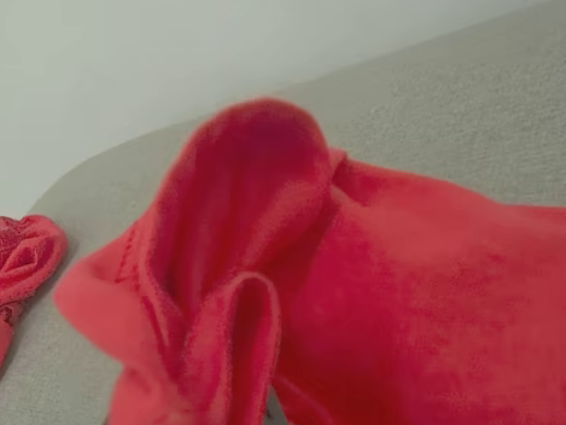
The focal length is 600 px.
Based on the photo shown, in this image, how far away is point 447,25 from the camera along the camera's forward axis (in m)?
0.53

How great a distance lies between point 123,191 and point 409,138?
23.9 cm

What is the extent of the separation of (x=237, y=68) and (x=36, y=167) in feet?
1.38

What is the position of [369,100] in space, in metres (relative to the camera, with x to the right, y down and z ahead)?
(0.045, -0.057, 0.330)

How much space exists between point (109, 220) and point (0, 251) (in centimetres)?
8.1

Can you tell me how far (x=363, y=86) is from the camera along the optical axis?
34.8 cm

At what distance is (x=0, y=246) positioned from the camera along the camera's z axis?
406 millimetres

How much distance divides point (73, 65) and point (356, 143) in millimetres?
511

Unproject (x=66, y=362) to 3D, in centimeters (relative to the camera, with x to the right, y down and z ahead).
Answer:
(-12.1, 8.3, 31.4)

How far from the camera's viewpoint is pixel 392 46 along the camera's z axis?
0.56 meters

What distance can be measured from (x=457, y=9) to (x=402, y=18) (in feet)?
0.14

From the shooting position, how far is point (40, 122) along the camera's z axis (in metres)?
0.81

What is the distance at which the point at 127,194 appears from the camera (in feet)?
1.43

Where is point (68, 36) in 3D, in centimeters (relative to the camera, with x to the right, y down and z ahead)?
(-24.1, -19.7, 68.0)

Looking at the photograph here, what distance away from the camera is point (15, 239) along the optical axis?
42.1 centimetres

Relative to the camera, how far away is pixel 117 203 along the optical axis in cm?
43.8

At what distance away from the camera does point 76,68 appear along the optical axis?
707 millimetres
